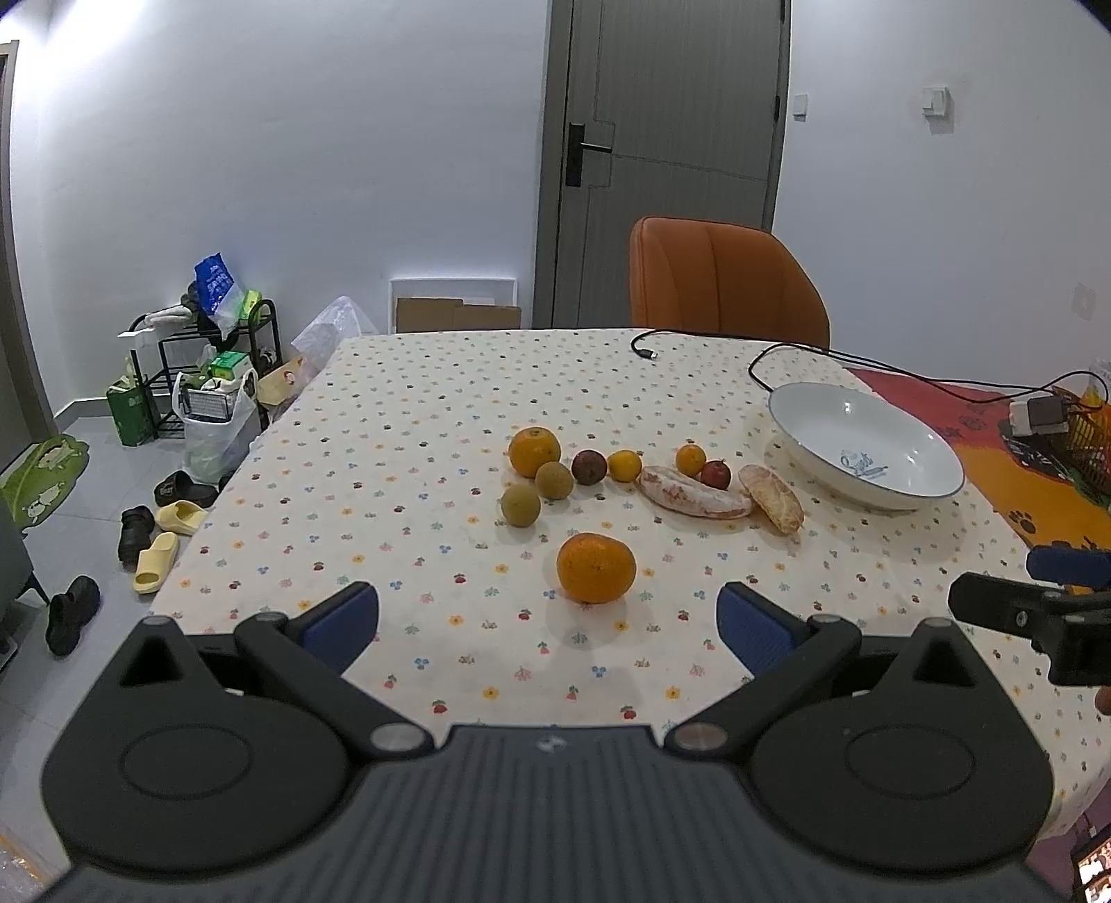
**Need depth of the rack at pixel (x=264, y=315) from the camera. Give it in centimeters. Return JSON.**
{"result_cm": 166.9}

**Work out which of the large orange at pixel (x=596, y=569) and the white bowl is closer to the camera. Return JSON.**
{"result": "large orange"}

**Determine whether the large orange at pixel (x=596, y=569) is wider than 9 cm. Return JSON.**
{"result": false}

